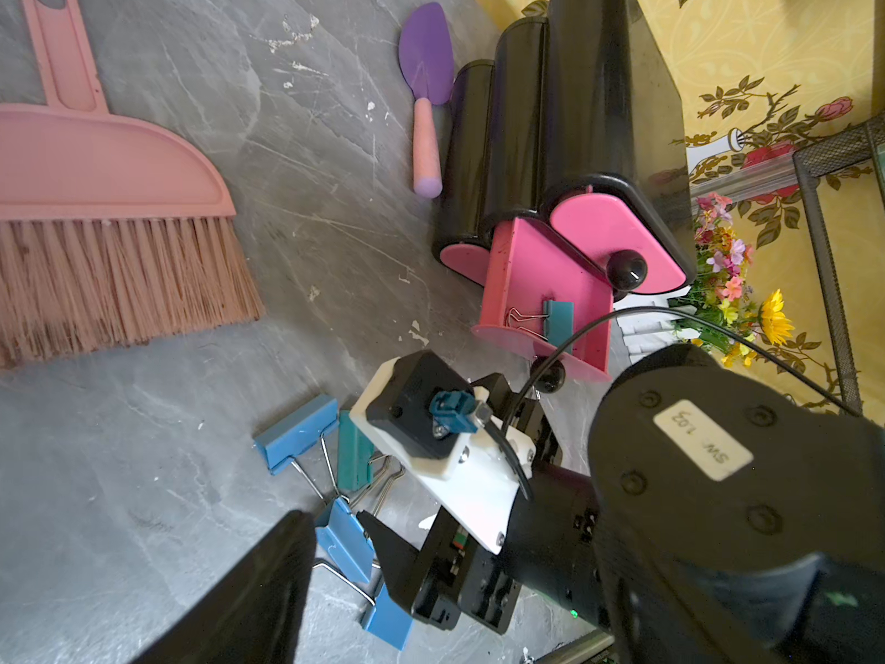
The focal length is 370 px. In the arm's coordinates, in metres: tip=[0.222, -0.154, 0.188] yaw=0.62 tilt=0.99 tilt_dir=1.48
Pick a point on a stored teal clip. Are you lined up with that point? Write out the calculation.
Stored teal clip: at (556, 316)
Spot straight below the gripper: (236, 462)
Gap right in the picture ≈ 0.240 m
Gap up in the picture ≈ 0.109 m
Picture right, in the arm's axes = (cos(yaw), sin(yaw)) = (cos(0.62), sin(0.62)) = (0.814, 0.581)
Picture up, in the arm's axes = (-sin(yaw), cos(yaw)) = (-0.581, 0.814)
Move = gap right × picture right + gap up × picture up = 0.240 × (0.814, 0.581) + 0.109 × (-0.581, 0.814) = (0.132, 0.228) m
Target = tip + move = (0.222, -0.154) + (0.132, 0.228) = (0.354, 0.074) m
Distance to move = √(0.132² + 0.228²) = 0.263 m
Lined up (within 0.02 m)? 0.263 ≥ 0.02, so no
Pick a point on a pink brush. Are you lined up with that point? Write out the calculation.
Pink brush: at (72, 172)
Spot straight below the gripper: (236, 462)
Gap right in the picture ≈ -0.091 m
Gap up in the picture ≈ 0.136 m
Picture right, in the arm's axes = (cos(yaw), sin(yaw)) = (cos(0.62), sin(0.62)) = (0.814, 0.581)
Picture up, in the arm's axes = (-sin(yaw), cos(yaw)) = (-0.581, 0.814)
Move = gap right × picture right + gap up × picture up = -0.091 × (0.814, 0.581) + 0.136 × (-0.581, 0.814) = (-0.153, 0.058) m
Target = tip + move = (0.222, -0.154) + (-0.153, 0.058) = (0.069, -0.096) m
Distance to move = √((-0.153)² + 0.058²) = 0.164 m
Lined up (within 0.02 m)? 0.164 ≥ 0.02, so no
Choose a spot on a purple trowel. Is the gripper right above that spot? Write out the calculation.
Purple trowel: at (426, 56)
Spot straight below the gripper: (236, 462)
Gap right in the picture ≈ 0.132 m
Gap up in the picture ≈ 0.359 m
Picture right, in the arm's axes = (cos(yaw), sin(yaw)) = (cos(0.62), sin(0.62)) = (0.814, 0.581)
Picture up, in the arm's axes = (-sin(yaw), cos(yaw)) = (-0.581, 0.814)
Move = gap right × picture right + gap up × picture up = 0.132 × (0.814, 0.581) + 0.359 × (-0.581, 0.814) = (-0.101, 0.369) m
Target = tip + move = (0.222, -0.154) + (-0.101, 0.369) = (0.121, 0.215) m
Distance to move = √((-0.101)² + 0.369²) = 0.383 m
Lined up (within 0.02 m)? 0.383 ≥ 0.02, so no
